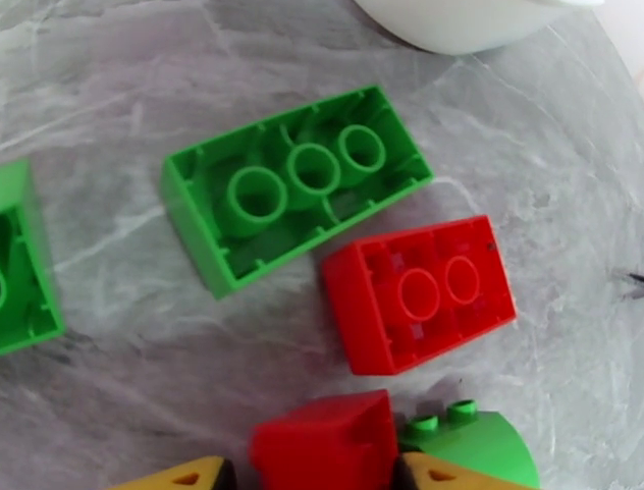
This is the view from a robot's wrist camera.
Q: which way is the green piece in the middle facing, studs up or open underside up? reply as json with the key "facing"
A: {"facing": "open underside up"}
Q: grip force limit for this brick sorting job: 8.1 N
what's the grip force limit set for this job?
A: 8.1 N
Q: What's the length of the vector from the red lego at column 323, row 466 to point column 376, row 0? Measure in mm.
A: 150mm
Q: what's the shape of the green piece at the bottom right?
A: it has a rounded, curved side with small round studs sticking out.
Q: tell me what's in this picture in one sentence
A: some red and green toy building bricks lie on a grey marbled surface, with part of a white container at the top and yellow and black gripper tips at the bottom.
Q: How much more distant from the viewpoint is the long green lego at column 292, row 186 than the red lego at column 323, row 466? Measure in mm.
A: 25mm
